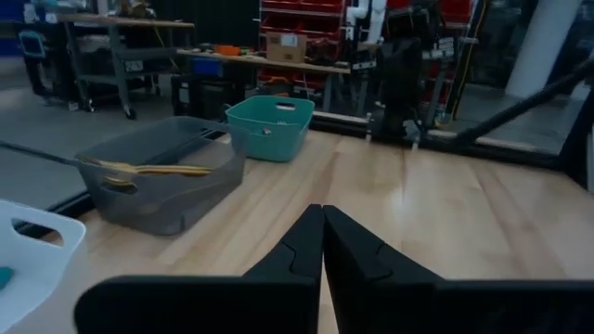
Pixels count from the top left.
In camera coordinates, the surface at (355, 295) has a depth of 6.7 centimeters.
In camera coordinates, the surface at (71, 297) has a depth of 21.7 centimeters.
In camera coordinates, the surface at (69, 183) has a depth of 201.4 centimeters.
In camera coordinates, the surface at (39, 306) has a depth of 19.3 centimeters.
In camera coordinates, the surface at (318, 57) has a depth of 292.1 centimeters.
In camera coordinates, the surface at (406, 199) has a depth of 47.5 centimeters.
